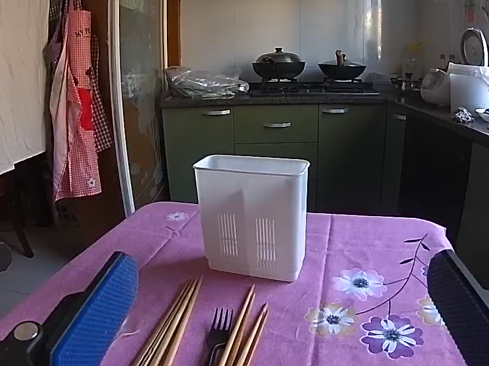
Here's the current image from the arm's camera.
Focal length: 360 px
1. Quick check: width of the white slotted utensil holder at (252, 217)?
14.1 cm
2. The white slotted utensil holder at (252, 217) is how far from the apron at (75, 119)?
112.3 cm
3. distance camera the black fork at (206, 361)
31.9 cm
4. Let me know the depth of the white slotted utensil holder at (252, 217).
44.2 cm
